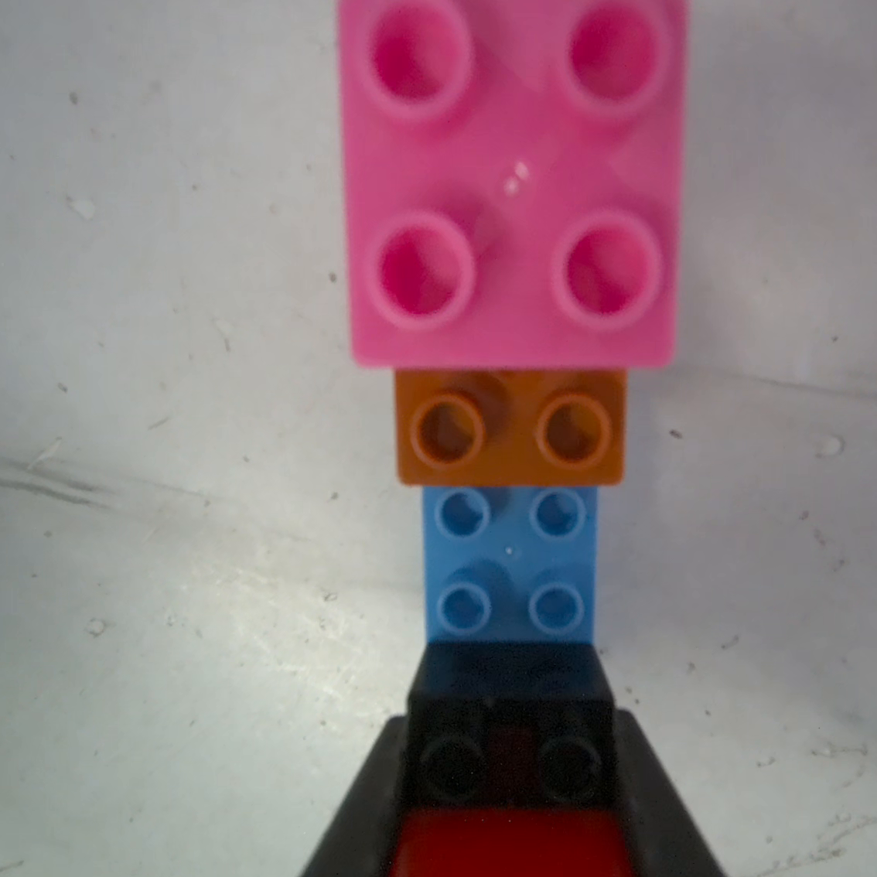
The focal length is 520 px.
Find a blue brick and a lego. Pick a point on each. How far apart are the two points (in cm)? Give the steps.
Blue brick: at (510, 540), depth ≈ 8.9 cm
Lego: at (485, 427), depth ≈ 7.3 cm
Difference across the image ≈ 1.8 cm
Depth difference = 8.9 - 7.3 = 1.6 cm
Distance = √(difference across the image² + depth difference²) = √(1.8² + 1.6²) = 2.4 cm
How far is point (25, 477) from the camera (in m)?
0.110
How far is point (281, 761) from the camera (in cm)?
12.1
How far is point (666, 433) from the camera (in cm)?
10.8
